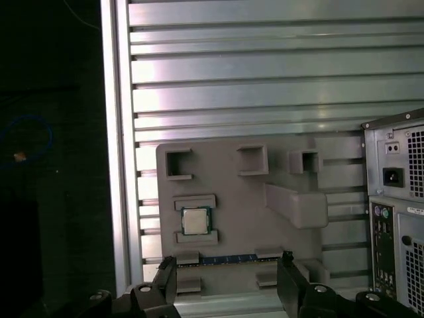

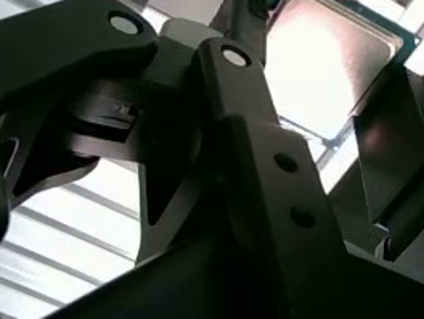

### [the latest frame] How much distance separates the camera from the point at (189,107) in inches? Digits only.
4.4

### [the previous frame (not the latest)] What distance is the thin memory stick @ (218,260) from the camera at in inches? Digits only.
13.5

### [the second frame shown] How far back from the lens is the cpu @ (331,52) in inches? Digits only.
6.1

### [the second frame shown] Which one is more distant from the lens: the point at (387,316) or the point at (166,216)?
point at (166,216)

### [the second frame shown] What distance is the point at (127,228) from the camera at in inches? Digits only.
19.6

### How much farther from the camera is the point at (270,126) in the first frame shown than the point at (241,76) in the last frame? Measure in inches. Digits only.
10.2

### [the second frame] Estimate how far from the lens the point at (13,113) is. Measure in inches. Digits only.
3.5

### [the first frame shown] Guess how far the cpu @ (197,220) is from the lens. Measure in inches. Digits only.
13.5

